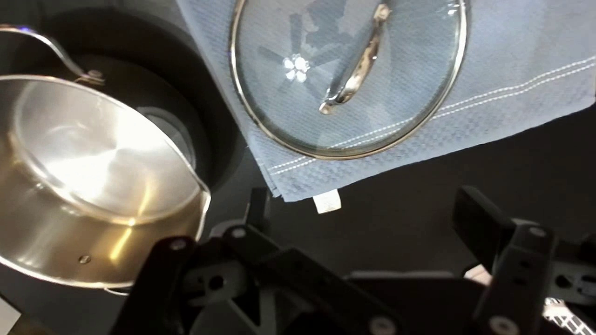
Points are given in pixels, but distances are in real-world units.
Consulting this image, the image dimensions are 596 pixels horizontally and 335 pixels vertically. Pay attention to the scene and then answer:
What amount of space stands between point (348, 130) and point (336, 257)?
0.236 m

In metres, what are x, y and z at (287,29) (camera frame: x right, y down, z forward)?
(-0.013, -0.145, 0.357)

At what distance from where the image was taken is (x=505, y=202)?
0.510m

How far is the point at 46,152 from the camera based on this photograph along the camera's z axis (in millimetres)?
426

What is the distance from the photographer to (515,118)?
1.382ft

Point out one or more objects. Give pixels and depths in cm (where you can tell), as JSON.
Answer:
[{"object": "pot", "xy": [97, 181], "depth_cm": 45.4}, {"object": "cloth", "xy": [521, 56], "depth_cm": 38.1}, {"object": "lid", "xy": [342, 71]}]

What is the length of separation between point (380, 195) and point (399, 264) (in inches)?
6.17

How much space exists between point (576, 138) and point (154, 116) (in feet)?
1.722

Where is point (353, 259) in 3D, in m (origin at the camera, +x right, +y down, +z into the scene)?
(0.089, 0.152, 0.570)

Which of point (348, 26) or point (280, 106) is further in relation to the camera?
point (280, 106)

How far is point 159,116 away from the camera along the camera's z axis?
1.085ft

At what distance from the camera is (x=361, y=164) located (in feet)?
1.520

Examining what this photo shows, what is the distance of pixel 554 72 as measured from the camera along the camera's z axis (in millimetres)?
393

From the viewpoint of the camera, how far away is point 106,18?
0.351m

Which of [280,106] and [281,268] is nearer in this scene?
[281,268]

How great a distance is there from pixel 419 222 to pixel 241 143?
0.299m

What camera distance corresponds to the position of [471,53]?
0.377 metres

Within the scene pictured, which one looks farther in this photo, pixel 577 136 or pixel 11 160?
pixel 577 136
